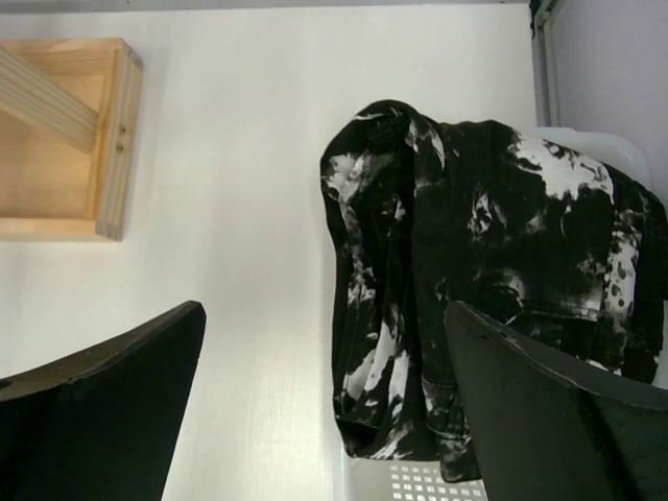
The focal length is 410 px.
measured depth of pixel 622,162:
35.8 cm
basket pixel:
418,482
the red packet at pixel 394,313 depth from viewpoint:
No red packet in this image
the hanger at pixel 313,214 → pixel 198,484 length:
Hanger not visible
